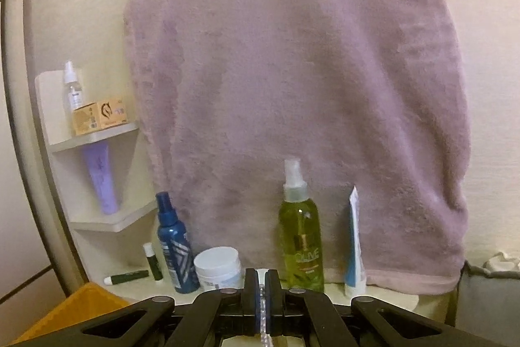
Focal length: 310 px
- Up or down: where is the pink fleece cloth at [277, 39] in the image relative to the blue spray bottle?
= up
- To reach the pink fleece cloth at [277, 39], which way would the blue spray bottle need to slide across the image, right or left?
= right
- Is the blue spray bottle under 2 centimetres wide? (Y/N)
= N.
